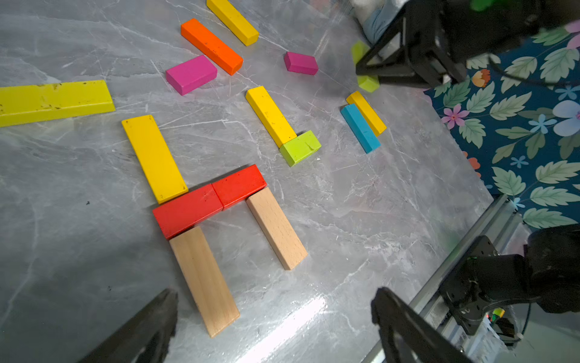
**Depth to the yellow stem bar at (154, 157), please. Answer in a sentence.**
That's 20.8 cm.

**At what distance from the camera does the spot at (341, 253) appear? Answer in a sentence.**
Its depth is about 27.4 cm.

**What's the range from the camera to the spot at (243, 282)? Answer in a sentence.**
Its depth is about 21.3 cm.

